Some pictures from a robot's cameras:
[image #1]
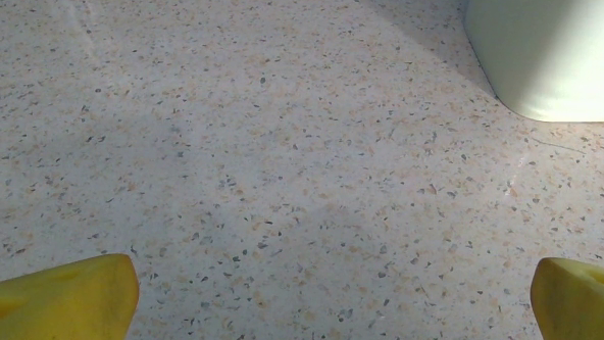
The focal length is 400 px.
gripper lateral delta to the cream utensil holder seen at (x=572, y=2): 11.1 cm right
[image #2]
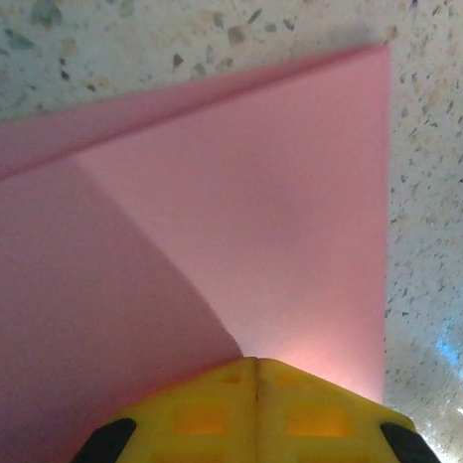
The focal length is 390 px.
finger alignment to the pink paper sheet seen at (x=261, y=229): 0.1 cm right, 3.6 cm up
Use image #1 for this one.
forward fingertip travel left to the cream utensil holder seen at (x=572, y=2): 12.7 cm
